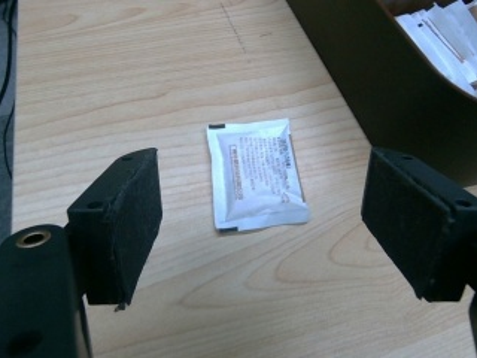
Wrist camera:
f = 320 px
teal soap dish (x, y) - Not found.
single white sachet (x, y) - (257, 173)
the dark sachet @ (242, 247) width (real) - No dark sachet in this image.
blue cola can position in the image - Not in the image.
